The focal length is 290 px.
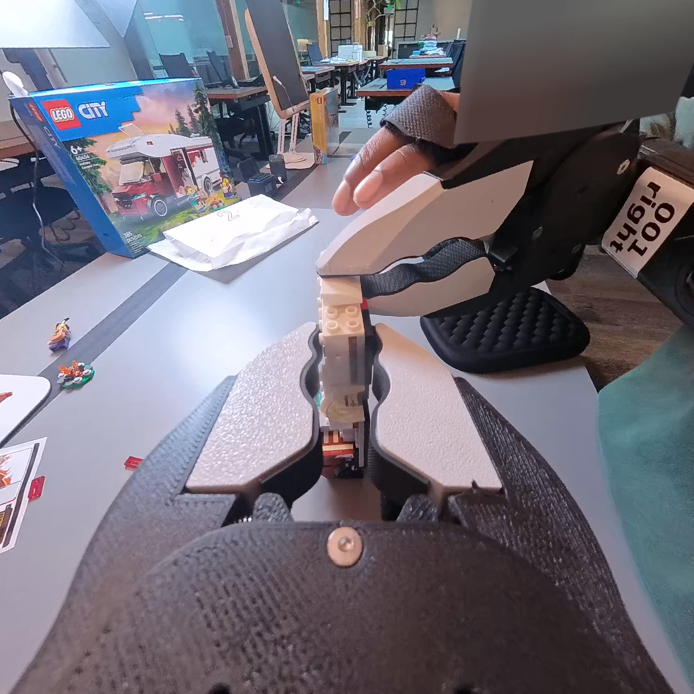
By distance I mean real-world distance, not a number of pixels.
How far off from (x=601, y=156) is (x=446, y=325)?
0.767 ft

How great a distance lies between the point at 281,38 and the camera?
2.955 ft

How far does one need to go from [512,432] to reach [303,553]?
0.193 feet

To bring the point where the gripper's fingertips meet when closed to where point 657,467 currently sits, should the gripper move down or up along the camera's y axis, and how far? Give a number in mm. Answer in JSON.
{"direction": "down", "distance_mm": 91}

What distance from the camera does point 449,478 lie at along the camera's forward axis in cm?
6.5

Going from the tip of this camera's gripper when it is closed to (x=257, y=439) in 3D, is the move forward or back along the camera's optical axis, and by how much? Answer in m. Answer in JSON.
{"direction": "back", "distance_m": 0.071}

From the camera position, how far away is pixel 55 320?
1.327 feet

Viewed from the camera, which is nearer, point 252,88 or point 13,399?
point 13,399

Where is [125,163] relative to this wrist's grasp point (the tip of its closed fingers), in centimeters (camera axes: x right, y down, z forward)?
(-35.4, -28.5, 32.1)

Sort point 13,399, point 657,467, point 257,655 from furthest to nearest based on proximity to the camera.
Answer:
point 13,399
point 657,467
point 257,655

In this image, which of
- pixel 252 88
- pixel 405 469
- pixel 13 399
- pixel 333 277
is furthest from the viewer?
pixel 252 88

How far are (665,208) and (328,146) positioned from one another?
1.175 m

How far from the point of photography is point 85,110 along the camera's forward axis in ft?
1.341

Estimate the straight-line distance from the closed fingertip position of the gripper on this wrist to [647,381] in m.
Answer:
0.271

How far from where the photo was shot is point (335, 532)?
0.052m

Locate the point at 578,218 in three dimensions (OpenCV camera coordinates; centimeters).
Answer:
(11.2, -6.2, 14.1)

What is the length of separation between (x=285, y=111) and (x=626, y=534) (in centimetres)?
116.0

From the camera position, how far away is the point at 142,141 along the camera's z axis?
1.556 ft

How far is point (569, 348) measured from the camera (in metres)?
0.324

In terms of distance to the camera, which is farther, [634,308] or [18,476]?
[634,308]

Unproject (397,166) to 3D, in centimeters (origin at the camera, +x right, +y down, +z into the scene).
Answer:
(2.2, -7.8, 12.5)

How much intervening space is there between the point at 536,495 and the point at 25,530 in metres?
0.348

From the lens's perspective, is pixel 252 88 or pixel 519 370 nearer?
pixel 519 370

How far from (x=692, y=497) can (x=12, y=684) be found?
41.6 centimetres

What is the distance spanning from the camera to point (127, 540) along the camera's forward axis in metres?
0.054

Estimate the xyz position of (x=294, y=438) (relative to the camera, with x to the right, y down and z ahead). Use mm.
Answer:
(-13, 23, 74)

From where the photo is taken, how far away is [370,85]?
2612 mm
